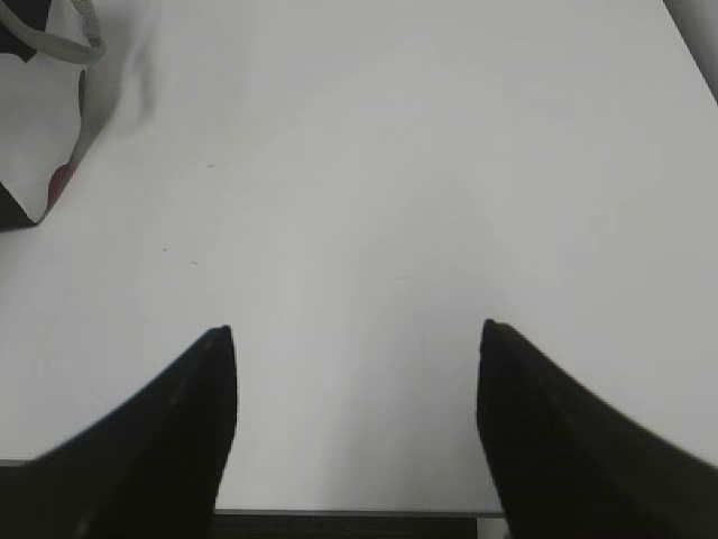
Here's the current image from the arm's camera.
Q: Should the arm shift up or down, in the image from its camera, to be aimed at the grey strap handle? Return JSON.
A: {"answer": "up"}
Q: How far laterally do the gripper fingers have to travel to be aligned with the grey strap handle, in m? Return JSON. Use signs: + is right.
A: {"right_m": -0.203}
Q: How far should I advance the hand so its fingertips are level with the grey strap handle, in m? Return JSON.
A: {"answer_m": 0.320}
